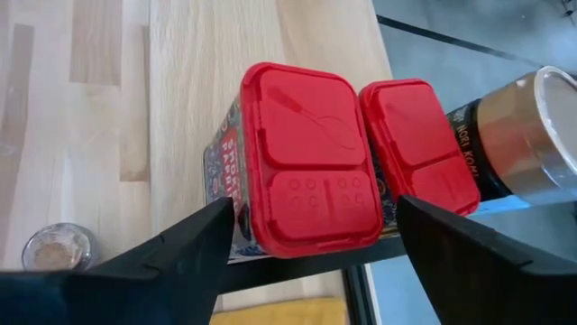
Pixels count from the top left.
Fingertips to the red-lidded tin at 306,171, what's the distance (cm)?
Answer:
about 2.1 centimeters
